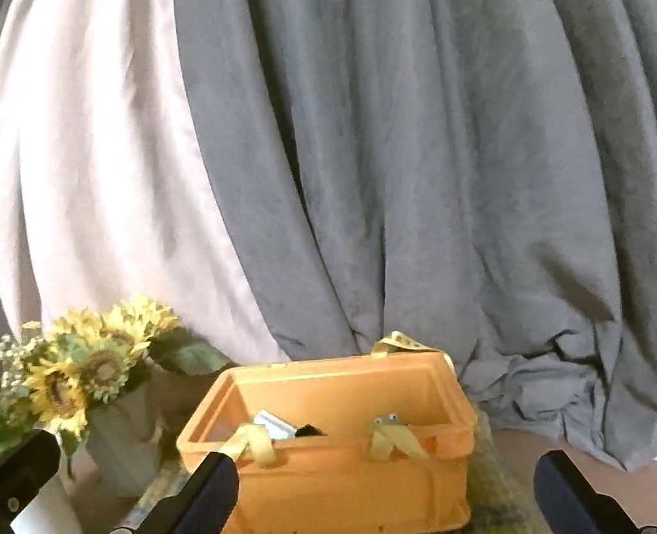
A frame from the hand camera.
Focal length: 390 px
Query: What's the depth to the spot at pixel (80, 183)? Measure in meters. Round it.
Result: 0.54 m
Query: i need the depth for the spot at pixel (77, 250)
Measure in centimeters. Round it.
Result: 54 cm
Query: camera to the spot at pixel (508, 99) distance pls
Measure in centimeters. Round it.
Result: 42 cm
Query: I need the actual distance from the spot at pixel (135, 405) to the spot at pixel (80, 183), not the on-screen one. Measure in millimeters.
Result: 358 mm
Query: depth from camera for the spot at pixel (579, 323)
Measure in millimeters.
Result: 474 mm
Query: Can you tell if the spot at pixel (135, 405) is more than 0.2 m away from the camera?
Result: yes
